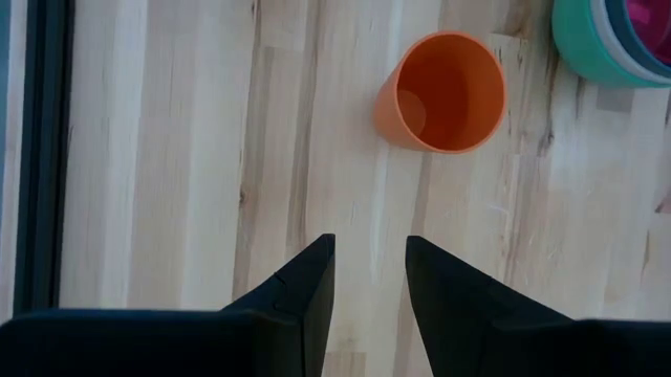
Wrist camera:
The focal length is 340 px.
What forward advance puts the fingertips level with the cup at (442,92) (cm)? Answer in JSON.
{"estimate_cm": 20.3}
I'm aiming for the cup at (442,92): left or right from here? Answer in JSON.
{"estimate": "right"}
